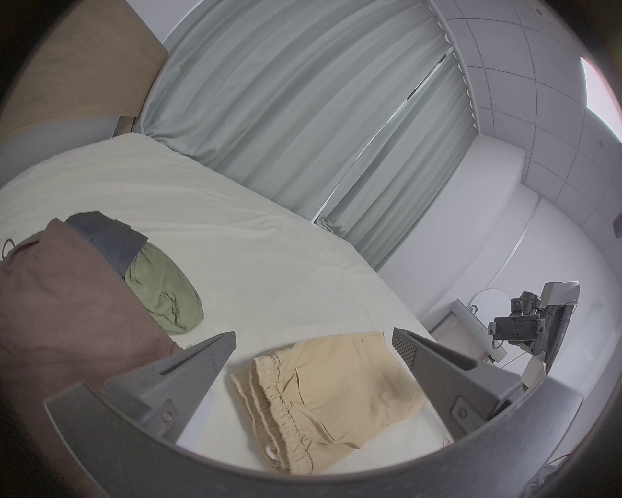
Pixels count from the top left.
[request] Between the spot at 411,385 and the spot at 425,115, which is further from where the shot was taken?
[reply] The spot at 425,115 is more distant.
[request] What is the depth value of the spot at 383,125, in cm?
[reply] About 111.4 cm.
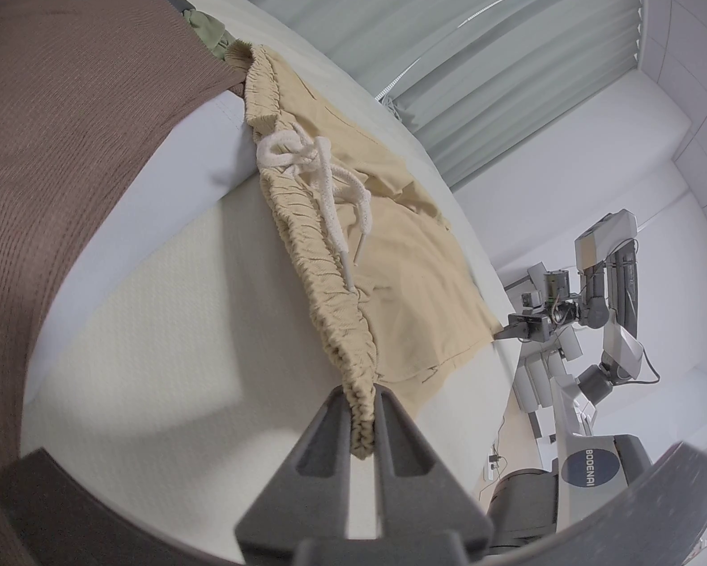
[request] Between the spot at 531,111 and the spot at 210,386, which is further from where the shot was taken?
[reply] The spot at 531,111 is more distant.
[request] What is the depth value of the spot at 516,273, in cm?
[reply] About 213.8 cm.
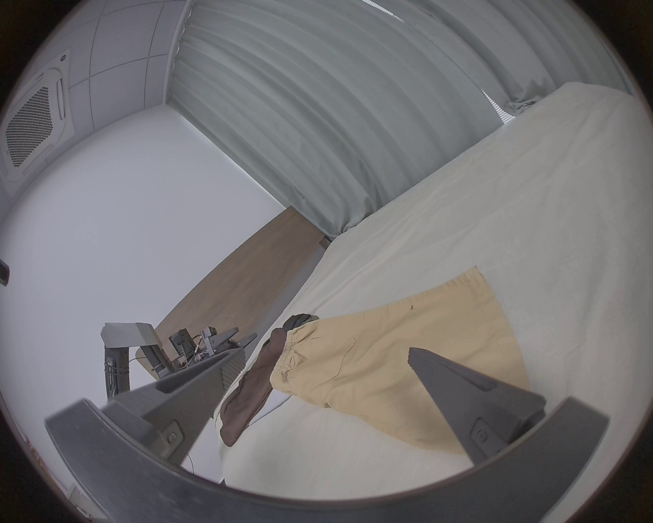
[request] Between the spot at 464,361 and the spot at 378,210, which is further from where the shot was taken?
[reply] The spot at 378,210 is more distant.
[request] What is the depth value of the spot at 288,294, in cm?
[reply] About 113.9 cm.
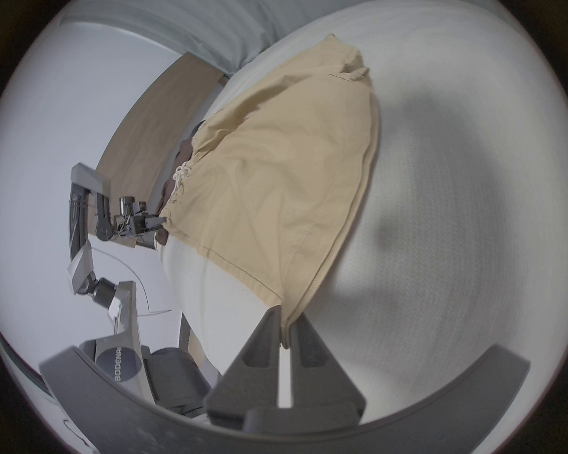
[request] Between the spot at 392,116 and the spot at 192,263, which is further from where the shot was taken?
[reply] The spot at 192,263 is more distant.
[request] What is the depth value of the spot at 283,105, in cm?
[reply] About 15.0 cm.
